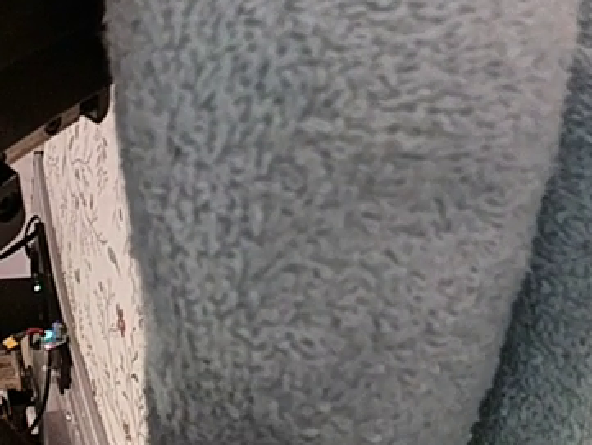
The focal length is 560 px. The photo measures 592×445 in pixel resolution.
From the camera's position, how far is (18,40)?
9.5cm

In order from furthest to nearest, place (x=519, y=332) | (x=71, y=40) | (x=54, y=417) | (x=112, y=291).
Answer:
(x=54, y=417), (x=112, y=291), (x=71, y=40), (x=519, y=332)

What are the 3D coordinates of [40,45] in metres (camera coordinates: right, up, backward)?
(-0.051, 0.035, -0.100)

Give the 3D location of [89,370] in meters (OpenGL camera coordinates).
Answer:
(-0.170, -0.120, -0.427)

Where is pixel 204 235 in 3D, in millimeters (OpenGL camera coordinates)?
(-9, -1, -56)

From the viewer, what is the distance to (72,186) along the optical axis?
17.34 inches

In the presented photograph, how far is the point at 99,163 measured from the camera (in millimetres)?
357

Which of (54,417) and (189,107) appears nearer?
(189,107)

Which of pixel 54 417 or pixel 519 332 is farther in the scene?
pixel 54 417

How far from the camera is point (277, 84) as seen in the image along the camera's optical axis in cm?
5.1

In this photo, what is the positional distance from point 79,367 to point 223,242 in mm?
467

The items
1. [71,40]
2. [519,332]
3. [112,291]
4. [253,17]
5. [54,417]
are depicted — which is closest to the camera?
[253,17]

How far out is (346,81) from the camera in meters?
0.051

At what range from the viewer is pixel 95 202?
1.202ft

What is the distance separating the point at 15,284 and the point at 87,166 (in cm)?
23.5

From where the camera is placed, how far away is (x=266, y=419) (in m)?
0.061

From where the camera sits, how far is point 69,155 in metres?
0.452

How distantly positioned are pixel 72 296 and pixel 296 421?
45.1 centimetres

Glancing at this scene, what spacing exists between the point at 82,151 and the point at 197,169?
0.382 metres

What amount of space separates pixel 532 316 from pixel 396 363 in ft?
0.074

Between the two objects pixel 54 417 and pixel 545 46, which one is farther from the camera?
pixel 54 417

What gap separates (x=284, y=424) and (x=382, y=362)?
0.044 feet

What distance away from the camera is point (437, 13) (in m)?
0.049
